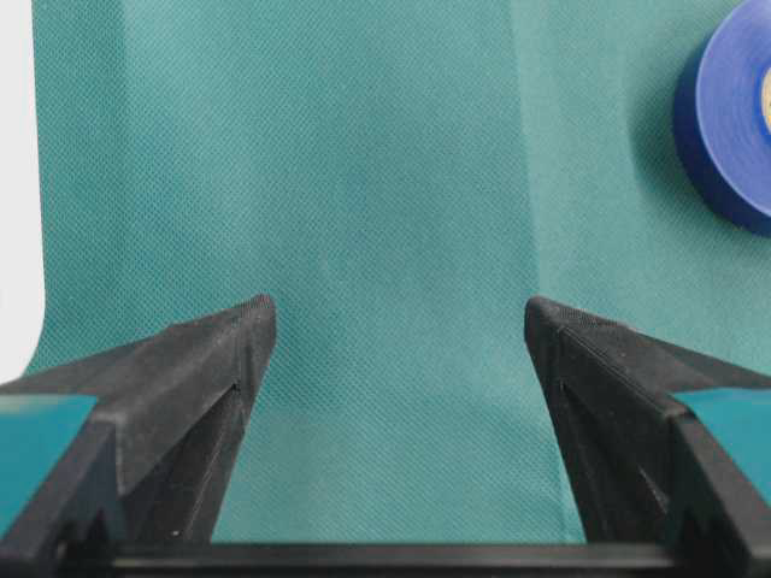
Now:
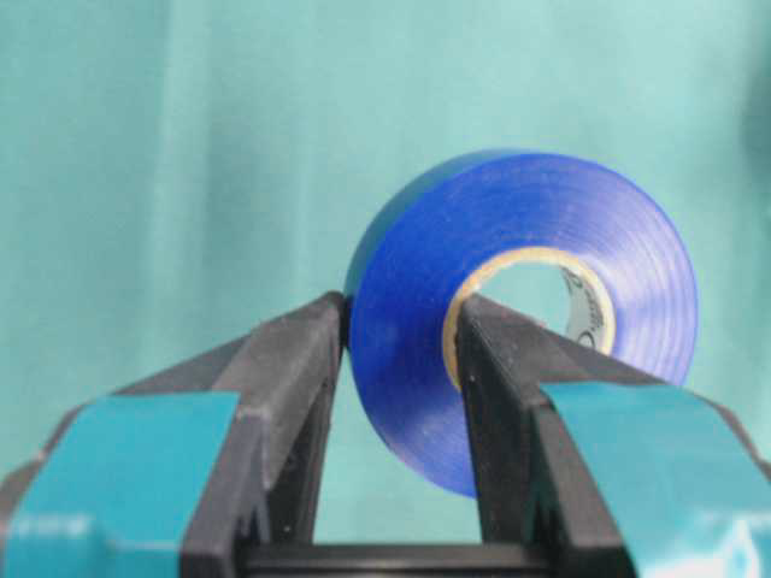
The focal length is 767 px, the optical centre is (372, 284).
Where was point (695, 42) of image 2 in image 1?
out of view
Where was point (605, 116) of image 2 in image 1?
out of view
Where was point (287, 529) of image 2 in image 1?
on the gripper
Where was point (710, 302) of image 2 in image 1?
out of view
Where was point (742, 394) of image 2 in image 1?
out of view
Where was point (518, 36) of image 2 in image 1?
out of view
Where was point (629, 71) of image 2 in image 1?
out of view
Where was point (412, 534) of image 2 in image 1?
out of view
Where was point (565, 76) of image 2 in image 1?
out of view
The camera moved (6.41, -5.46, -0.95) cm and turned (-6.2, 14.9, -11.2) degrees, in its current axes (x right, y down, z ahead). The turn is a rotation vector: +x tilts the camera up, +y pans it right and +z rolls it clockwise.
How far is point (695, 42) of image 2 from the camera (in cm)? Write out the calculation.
Match in image 1: out of view, so can't triangulate
Estimated depth ≈ 29.5 cm
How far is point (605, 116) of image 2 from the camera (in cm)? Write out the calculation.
Match in image 1: out of view, so can't triangulate
Estimated depth ≈ 28.7 cm
